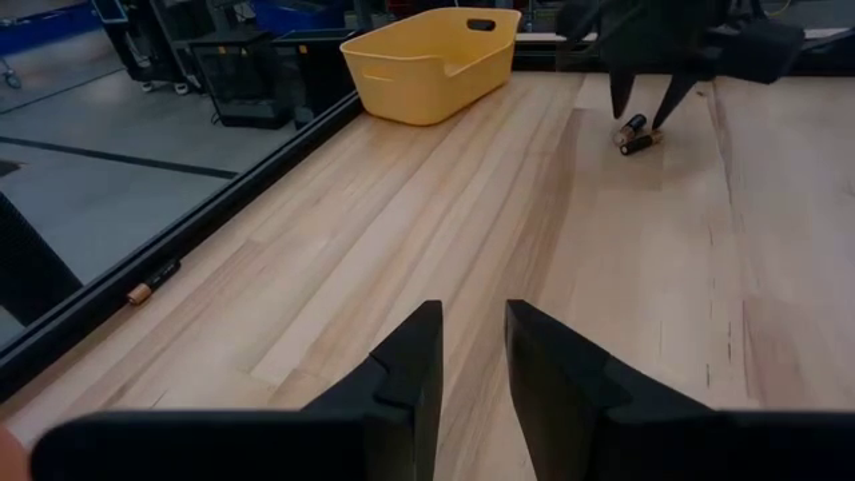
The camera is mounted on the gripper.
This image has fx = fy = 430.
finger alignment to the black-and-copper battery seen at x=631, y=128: Right 176 millimeters / up 20 millimeters
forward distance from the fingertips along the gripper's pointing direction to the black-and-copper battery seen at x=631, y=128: 320 millimeters
